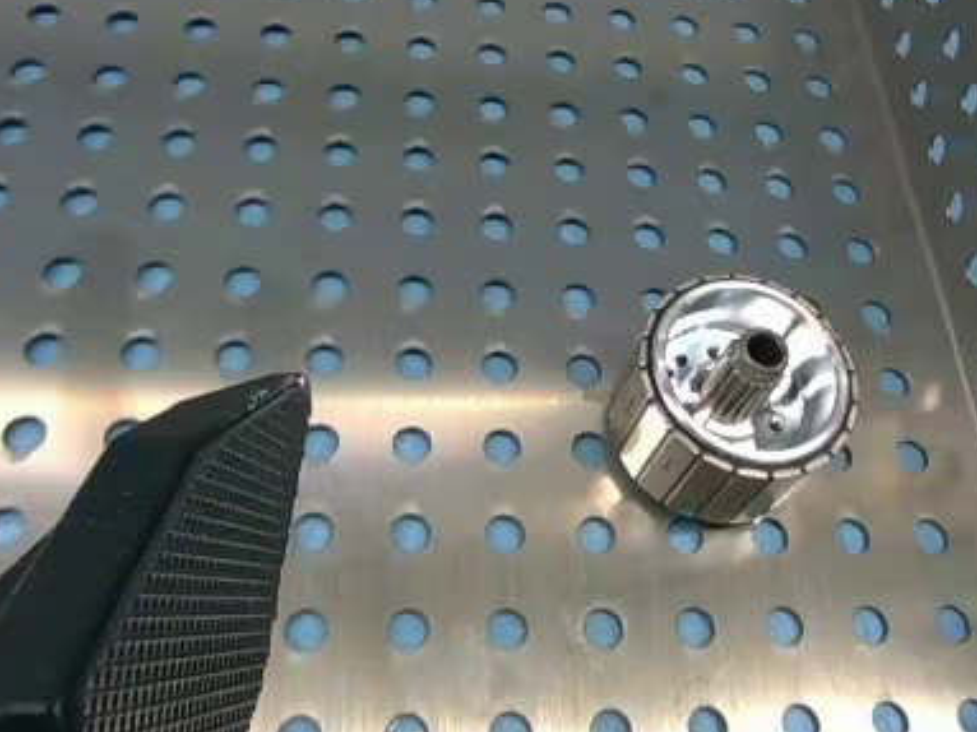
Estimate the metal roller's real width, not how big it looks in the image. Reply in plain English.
Close to 5.0 cm.

